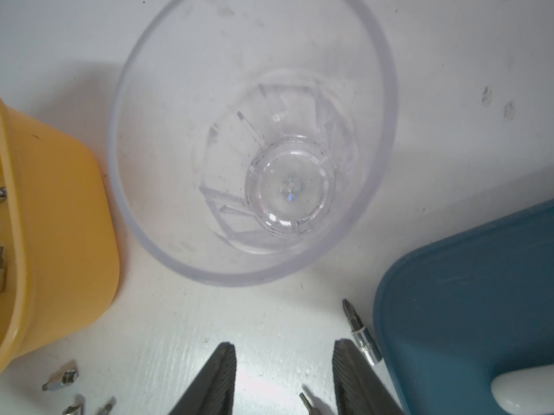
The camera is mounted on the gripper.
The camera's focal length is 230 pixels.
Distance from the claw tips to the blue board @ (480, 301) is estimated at 0.111 metres.
